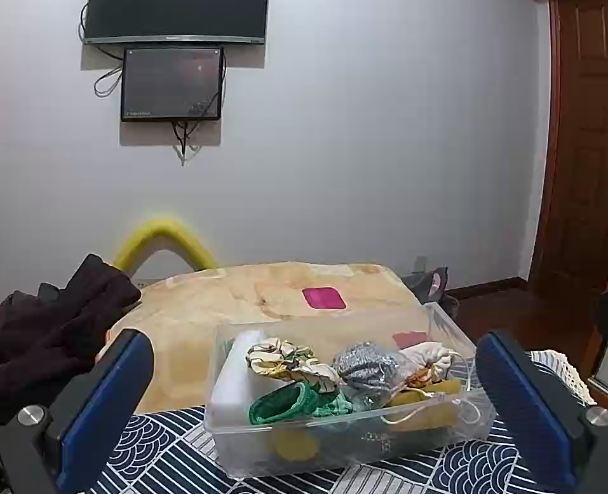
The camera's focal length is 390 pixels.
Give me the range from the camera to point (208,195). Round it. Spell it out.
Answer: one hundred fifty-six centimetres
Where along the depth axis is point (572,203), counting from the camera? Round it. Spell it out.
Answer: one hundred eighty-three centimetres
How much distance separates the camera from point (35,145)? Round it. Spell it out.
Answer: one hundred twenty-six centimetres
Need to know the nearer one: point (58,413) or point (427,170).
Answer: point (58,413)
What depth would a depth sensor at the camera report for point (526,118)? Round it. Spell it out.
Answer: one hundred ninety-five centimetres
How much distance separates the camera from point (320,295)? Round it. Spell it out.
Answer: ninety centimetres
